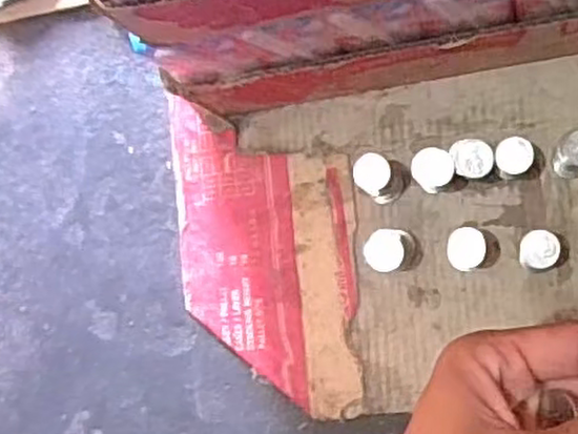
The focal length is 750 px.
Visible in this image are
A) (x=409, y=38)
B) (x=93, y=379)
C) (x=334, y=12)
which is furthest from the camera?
(x=93, y=379)

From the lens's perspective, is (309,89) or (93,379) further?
(93,379)

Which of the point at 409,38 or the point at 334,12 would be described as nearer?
the point at 334,12

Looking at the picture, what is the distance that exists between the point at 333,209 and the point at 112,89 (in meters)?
0.186

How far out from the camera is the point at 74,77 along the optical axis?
57.3 cm

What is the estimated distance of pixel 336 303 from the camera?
1.639 ft

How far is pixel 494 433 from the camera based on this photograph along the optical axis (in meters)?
0.243

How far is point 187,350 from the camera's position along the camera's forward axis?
0.530 metres

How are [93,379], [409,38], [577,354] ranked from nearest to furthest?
[577,354], [409,38], [93,379]

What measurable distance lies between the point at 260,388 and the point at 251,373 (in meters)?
0.012

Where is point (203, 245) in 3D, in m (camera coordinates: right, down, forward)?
(-0.058, 0.020, 0.533)

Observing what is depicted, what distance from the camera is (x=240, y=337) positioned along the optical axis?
1.705ft

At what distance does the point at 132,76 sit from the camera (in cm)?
56.3

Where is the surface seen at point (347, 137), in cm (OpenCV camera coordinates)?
(4.0, -5.4, 50.9)

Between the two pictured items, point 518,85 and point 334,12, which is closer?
point 334,12

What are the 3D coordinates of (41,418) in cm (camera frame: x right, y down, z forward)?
(-17.3, 14.3, 55.5)

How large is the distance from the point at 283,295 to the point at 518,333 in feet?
0.840

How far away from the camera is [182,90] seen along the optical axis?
501 mm

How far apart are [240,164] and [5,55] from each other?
199 millimetres

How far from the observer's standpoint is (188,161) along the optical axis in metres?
0.541

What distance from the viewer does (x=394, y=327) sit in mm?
487

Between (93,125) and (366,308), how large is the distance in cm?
23.8

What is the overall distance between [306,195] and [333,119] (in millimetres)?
55
